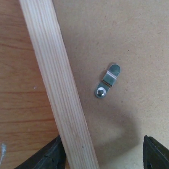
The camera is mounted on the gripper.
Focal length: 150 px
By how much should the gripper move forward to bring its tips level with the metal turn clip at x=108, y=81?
That'd be 0.024 meters.
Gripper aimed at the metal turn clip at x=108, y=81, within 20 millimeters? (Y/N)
N
